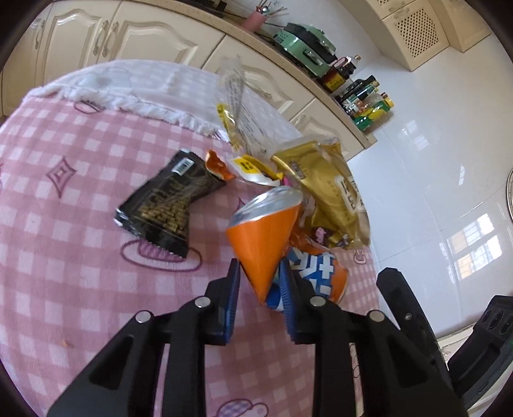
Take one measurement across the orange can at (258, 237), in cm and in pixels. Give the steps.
Actual size ≈ 3.7 cm
Opposite edges: (228, 224), (287, 249)
Apparent size = √((287 − 228)² + (249 − 224)²) = 64 px
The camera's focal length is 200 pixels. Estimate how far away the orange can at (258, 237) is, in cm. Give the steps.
Distance = focal length × actual size ÷ apparent size = 200 × 3.7 ÷ 64 = 11.6 cm
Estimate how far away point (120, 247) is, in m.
0.095
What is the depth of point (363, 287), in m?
0.261
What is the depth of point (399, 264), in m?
0.618
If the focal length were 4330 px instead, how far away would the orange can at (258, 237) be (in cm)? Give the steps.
Distance = focal length × actual size ÷ apparent size = 4330 × 3.7 ÷ 64 = 250.3 cm
